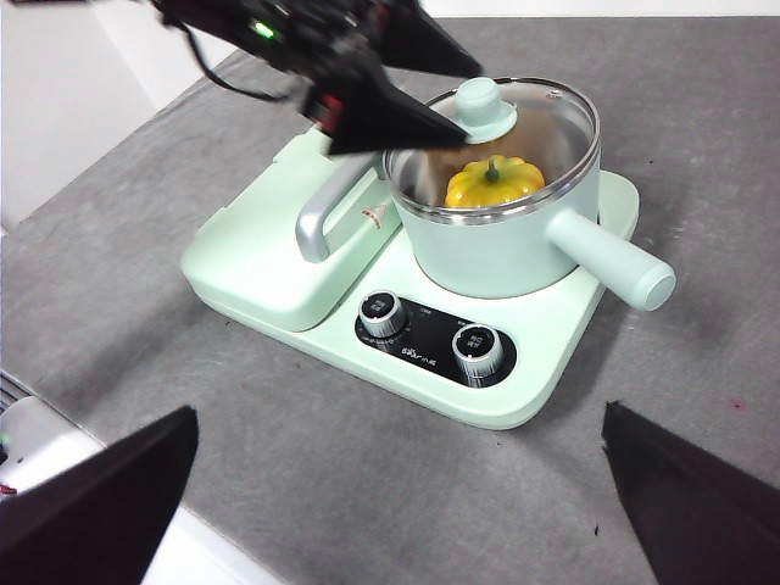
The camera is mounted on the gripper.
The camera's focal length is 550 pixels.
How far is it from the fingertips to the yellow pumpkin, in cm? No need to be exact.
34 cm
